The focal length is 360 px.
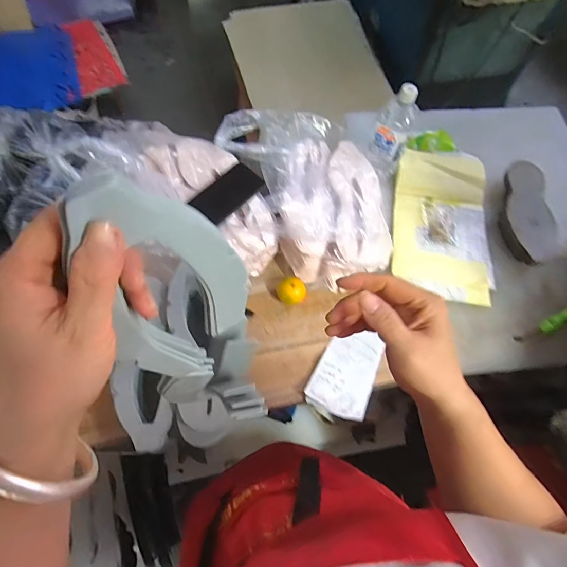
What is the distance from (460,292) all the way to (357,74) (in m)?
1.24

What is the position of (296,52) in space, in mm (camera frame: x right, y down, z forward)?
(57, -1020, 1593)

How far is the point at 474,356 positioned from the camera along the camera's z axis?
0.68m

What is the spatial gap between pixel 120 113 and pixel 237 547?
6.138ft

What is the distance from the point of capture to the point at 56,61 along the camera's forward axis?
168.6 cm

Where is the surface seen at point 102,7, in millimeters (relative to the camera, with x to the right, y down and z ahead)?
(-961, -1460, 1928)

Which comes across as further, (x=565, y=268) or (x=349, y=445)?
(x=349, y=445)

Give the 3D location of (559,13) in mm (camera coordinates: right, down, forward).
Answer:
(978, -959, 1269)

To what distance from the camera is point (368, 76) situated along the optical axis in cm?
152.2

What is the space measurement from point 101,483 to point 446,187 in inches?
41.19

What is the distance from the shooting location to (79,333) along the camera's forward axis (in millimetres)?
168

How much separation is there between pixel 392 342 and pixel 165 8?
8.065 ft

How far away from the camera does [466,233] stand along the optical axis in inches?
30.68

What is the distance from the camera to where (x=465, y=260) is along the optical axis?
748mm

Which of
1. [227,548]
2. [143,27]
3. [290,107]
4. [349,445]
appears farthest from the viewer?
[143,27]

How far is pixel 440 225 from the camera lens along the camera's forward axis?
784mm

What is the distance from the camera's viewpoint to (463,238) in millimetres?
775

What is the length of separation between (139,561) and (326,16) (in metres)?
1.91

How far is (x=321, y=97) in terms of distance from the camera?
1.67 meters

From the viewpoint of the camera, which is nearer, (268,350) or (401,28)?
(268,350)

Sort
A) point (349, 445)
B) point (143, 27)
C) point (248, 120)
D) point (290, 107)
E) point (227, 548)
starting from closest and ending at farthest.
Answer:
point (227, 548), point (248, 120), point (349, 445), point (290, 107), point (143, 27)

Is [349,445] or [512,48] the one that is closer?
[349,445]

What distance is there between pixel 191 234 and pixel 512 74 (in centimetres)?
186.2
